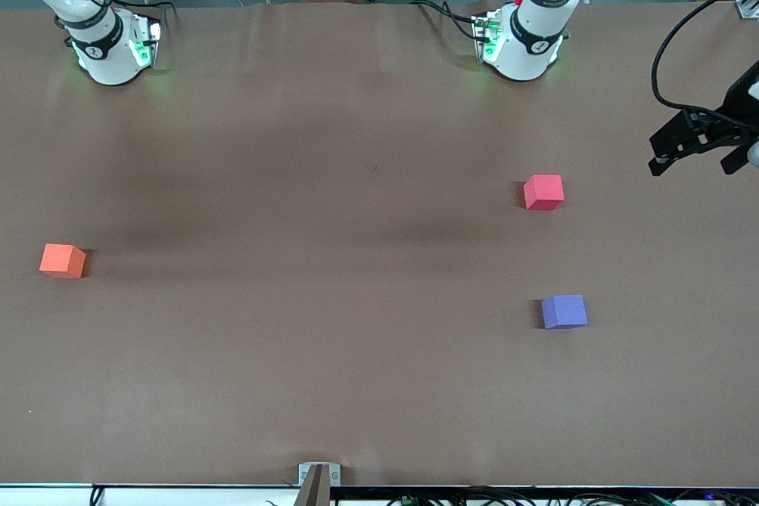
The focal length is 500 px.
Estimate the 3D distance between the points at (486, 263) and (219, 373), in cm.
62.8
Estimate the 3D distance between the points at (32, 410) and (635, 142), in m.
1.49
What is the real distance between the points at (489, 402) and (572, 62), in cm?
89.0
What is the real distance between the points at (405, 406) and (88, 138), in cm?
97.5
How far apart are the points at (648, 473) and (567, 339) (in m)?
0.28
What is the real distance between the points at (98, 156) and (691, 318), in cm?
138.5
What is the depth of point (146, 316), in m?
1.08
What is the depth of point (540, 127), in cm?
122.3
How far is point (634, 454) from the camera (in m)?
0.96
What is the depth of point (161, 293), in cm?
109.8
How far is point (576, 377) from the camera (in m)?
1.02
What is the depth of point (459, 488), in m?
0.95
